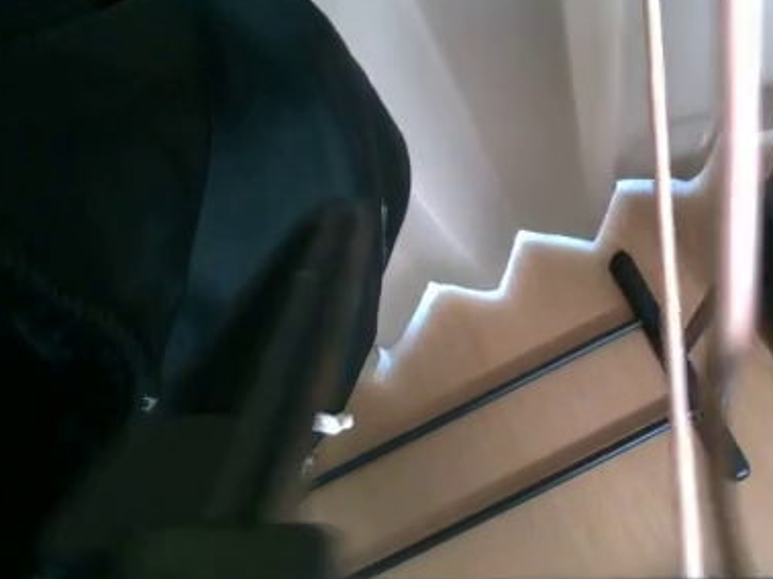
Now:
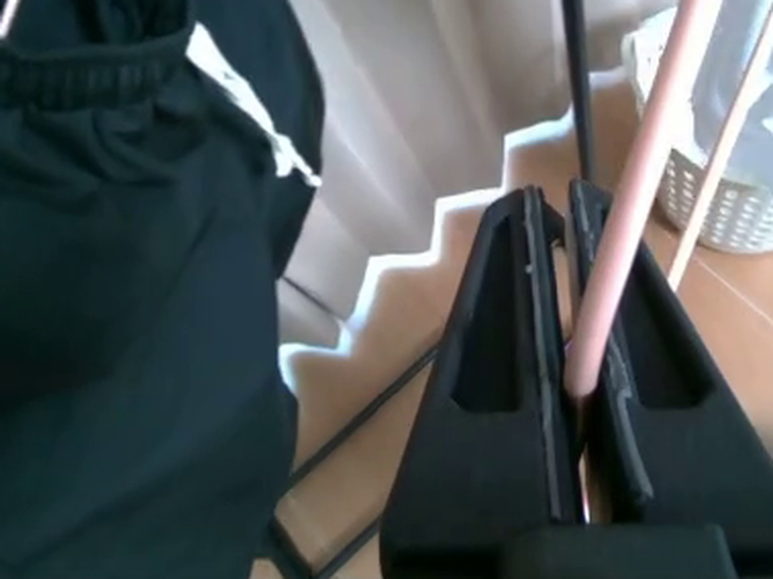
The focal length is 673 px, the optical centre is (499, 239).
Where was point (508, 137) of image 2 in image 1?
[621, 184]
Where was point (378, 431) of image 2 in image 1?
[392, 470]
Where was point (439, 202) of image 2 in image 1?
[521, 234]
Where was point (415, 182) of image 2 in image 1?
[498, 220]
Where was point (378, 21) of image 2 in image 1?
[500, 69]
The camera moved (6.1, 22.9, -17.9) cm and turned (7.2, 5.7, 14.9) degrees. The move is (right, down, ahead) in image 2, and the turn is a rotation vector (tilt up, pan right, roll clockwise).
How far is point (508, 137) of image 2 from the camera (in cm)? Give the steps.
In image 1: (621, 184)
Lens distortion: small
Corrected for the turn = (621, 184) rotated by (-7.2, -5.7, -14.9) degrees = (546, 248)
Parallax in y = 248 - 137 = 111 px
Pixels from centre = 248 - 239 = 9 px
Depth = (focal length · move down - pixels from centre · move ahead) / parallax = (673 · 22.9 - 9 · (-17.9)) / 111 = (15411.7 - (-161.1)) / 111 = 15572.8 / 111 = 140.3 cm
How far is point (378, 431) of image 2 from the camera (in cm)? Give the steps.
In image 1: (392, 470)
Lens distortion: small
Corrected for the turn = (392, 470) rotated by (-7.2, -5.7, -14.9) degrees = (394, 604)
Parallax in y = 604 - 431 = 173 px
Pixels from centre = 604 - 239 = 365 px
Depth = (focal length · move down - pixels from centre · move ahead) / parallax = (673 · 22.9 - 365 · (-17.9)) / 173 = (15411.7 - (-6533.5)) / 173 = 21945.2 / 173 = 126.9 cm
